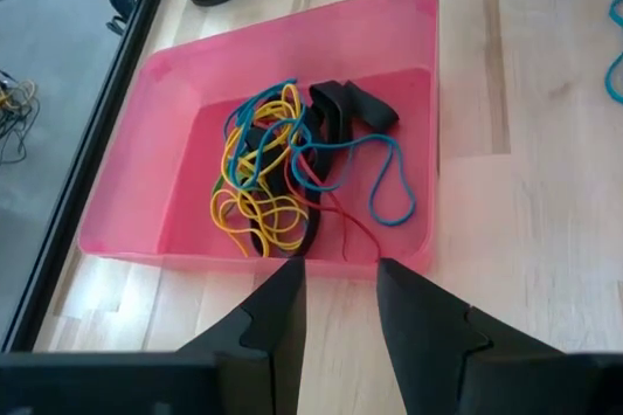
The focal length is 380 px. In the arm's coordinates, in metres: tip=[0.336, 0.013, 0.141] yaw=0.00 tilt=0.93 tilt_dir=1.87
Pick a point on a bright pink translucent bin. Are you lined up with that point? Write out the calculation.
Bright pink translucent bin: pixel (364, 40)
Going straight down, the gripper lands at: (413, 349)
Error right in the image: about 0.001 m
Error up in the image: about 0.209 m
Image right, in the arm's axes = (cos(yaw), sin(yaw)) = (cos(0.00), sin(0.00)) = (1.000, 0.000)
Image up, in the arm's axes = (-sin(yaw), cos(yaw)) = (0.000, 1.000)
Move = error right * image right + error up * image up = 0.001 * (1.000, 0.000) + 0.209 * (0.000, 1.000) = (0.001, 0.209) m
Target = tip + move = (0.336, 0.013) + (0.001, 0.209) = (0.337, 0.222) m
Length of the move = sqrt(0.001^2 + 0.209^2) = 0.209 m
Lined up (within 0.02 m)? 0.209 >= 0.02, so no
